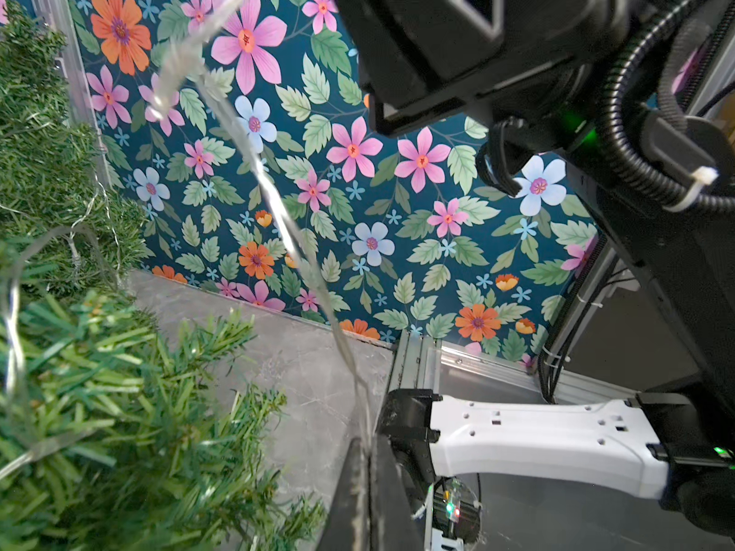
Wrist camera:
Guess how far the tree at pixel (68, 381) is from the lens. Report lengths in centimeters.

10.4 cm.

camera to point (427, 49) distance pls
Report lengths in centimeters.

9.6 cm.

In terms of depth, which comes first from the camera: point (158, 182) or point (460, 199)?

Point (460, 199).

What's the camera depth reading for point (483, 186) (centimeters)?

52.3 cm.

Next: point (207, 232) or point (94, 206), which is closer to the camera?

Point (94, 206).

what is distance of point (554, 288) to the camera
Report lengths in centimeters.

56.9 cm.

